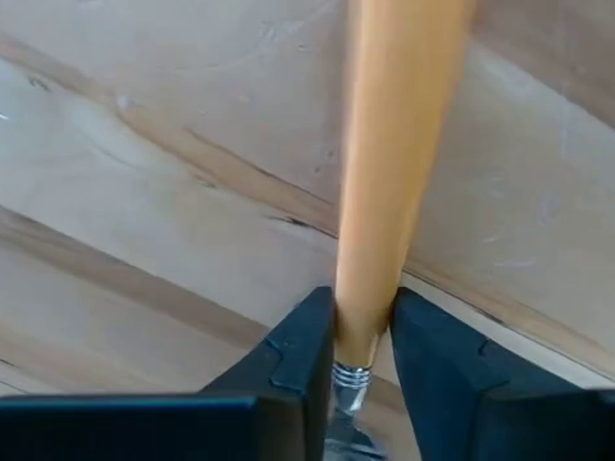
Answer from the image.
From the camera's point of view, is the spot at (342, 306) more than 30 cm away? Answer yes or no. No.
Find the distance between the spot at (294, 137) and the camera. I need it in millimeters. 89 mm.
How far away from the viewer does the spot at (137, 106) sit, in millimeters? 92 mm.
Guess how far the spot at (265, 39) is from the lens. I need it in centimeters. 8 cm.
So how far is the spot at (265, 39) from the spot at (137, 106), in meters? 0.03 m.
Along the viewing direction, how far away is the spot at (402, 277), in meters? 0.11 m.
